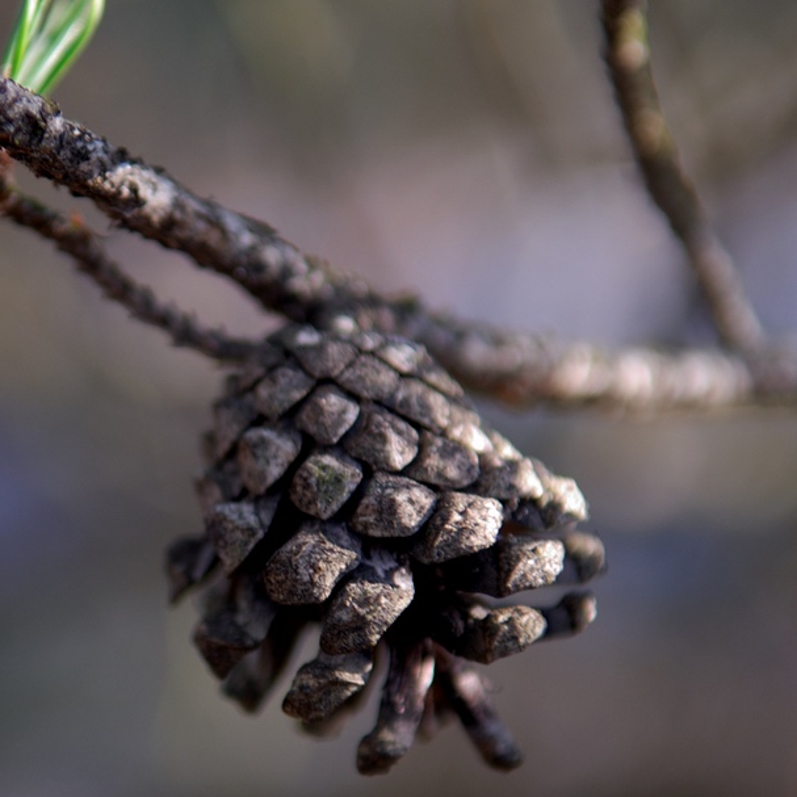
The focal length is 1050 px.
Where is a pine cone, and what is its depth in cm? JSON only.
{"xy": [373, 538], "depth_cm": 8.9}
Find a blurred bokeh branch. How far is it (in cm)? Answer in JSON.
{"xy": [276, 260], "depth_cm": 9.9}
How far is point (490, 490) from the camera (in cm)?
9.0
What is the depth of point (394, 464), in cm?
8.9
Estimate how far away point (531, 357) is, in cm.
12.7
